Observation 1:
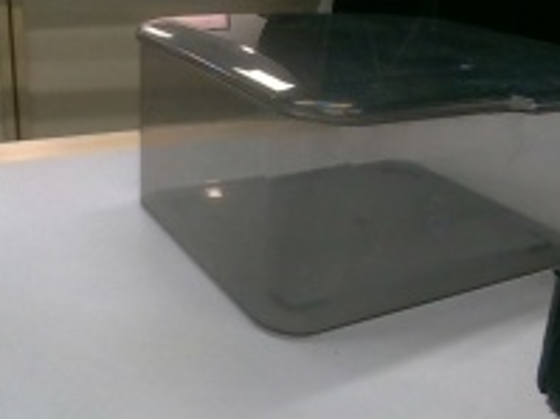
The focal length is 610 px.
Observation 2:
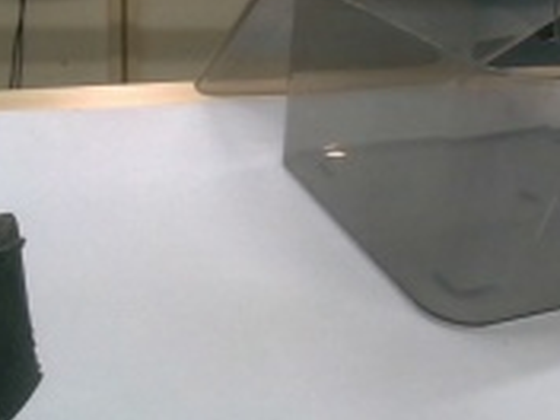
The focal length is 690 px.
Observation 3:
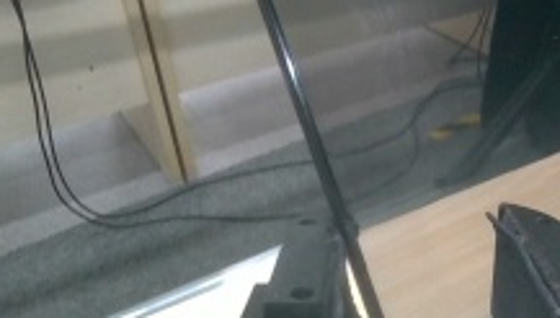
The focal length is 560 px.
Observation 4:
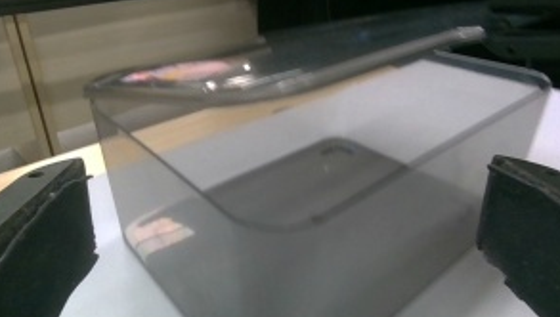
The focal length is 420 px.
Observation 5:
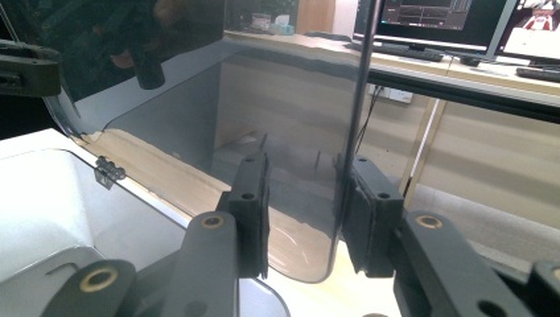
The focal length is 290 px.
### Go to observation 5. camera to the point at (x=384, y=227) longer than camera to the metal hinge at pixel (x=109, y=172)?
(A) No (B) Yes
(A) No

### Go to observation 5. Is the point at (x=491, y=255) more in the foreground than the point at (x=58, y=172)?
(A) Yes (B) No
(B) No

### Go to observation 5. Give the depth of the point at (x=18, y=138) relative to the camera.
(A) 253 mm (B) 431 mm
(B) 431 mm

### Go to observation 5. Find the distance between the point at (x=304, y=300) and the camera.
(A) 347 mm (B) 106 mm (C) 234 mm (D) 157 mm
(C) 234 mm

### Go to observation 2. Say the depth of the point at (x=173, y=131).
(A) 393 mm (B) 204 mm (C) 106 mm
(A) 393 mm

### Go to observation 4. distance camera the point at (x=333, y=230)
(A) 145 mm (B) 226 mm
(A) 145 mm

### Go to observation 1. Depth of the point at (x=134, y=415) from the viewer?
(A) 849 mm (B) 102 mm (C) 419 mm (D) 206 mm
(D) 206 mm

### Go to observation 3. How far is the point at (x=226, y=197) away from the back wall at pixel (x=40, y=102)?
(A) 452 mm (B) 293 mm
(A) 452 mm

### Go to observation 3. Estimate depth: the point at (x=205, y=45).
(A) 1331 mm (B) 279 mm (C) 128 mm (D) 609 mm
(A) 1331 mm

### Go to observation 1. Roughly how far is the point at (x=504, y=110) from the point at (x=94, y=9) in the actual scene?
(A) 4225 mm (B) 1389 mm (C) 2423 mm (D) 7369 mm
(B) 1389 mm

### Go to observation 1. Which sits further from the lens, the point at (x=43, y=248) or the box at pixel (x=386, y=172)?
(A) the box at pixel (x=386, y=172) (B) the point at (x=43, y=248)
(B) the point at (x=43, y=248)

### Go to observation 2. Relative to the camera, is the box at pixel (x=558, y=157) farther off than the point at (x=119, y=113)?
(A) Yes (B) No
(B) No

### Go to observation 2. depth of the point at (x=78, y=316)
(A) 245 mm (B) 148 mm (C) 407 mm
(A) 245 mm

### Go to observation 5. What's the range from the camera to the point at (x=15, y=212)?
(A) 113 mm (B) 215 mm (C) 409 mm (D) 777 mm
(B) 215 mm

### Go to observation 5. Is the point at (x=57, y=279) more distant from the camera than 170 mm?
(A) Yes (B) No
(A) Yes

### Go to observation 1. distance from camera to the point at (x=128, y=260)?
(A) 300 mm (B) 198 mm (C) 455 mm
(A) 300 mm

